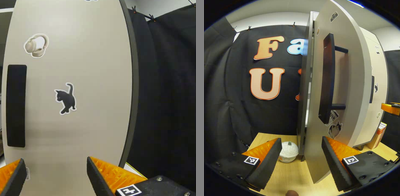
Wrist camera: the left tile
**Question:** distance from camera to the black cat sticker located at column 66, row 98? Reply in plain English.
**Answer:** The black cat sticker located at column 66, row 98 sits 8.8 inches from the camera.

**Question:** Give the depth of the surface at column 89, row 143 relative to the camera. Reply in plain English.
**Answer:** The z-distance from the camera to the surface at column 89, row 143 is 9.7 inches.

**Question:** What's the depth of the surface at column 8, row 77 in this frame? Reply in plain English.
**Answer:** The surface at column 8, row 77 is at a depth of 6.0 inches.

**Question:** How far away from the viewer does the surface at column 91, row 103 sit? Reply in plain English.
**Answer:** Judging by eye, the surface at column 91, row 103 is 9.5 inches from the camera.

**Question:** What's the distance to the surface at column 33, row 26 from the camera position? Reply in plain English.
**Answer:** Seen from the camera, the surface at column 33, row 26 lies at a depth of 7.7 inches.

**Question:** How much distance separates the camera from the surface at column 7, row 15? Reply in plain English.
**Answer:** Seen from the camera, the surface at column 7, row 15 lies at a depth of 9.0 inches.

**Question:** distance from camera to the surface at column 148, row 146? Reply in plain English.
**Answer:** Measured from the camera, the surface at column 148, row 146 is 32.9 inches away.

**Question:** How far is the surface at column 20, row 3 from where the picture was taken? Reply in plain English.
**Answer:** The distance between the lens and the surface at column 20, row 3 is 7.1 inches.

